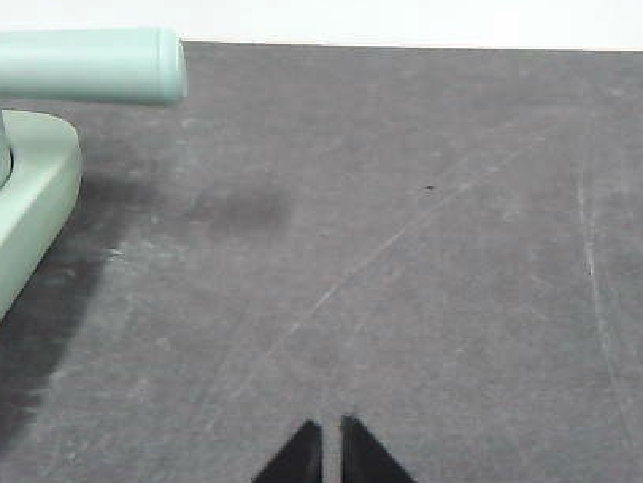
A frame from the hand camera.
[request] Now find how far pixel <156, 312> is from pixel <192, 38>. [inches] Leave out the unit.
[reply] 17.0
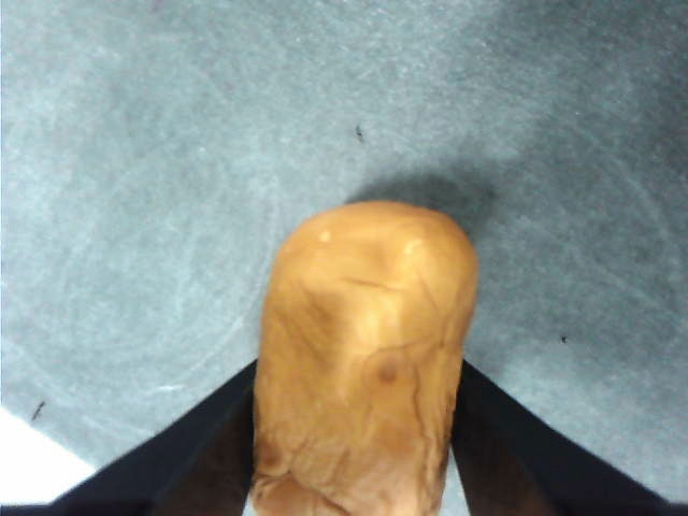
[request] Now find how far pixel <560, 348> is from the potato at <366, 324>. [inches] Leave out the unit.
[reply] 2.8
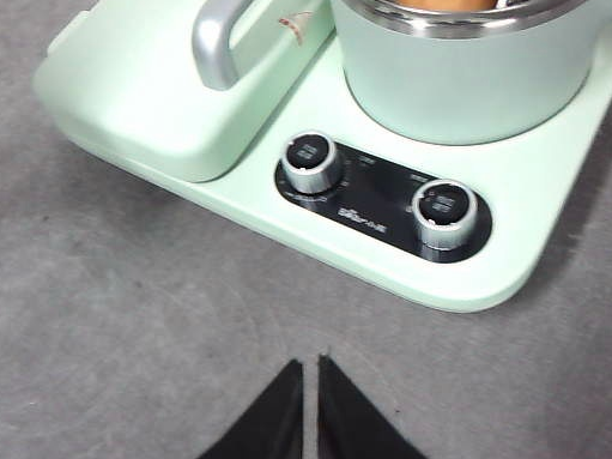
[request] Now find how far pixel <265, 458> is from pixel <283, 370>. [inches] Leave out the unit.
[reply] 1.4
